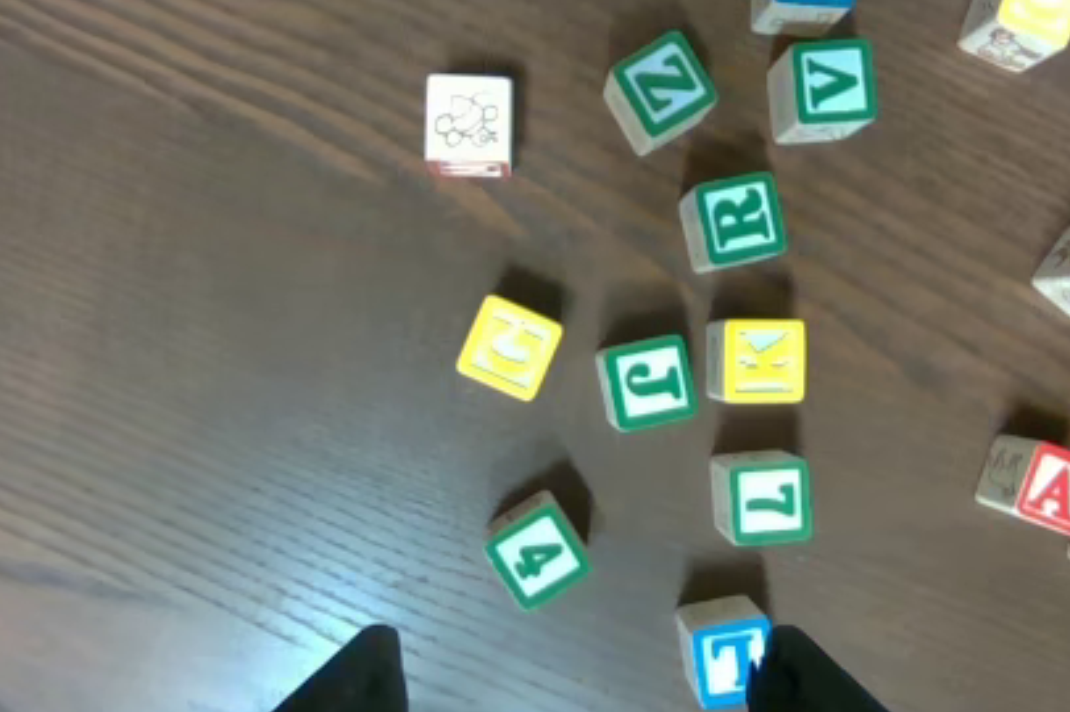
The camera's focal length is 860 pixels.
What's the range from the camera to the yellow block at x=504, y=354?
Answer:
~306 mm.
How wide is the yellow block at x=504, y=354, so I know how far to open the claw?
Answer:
~31 mm.
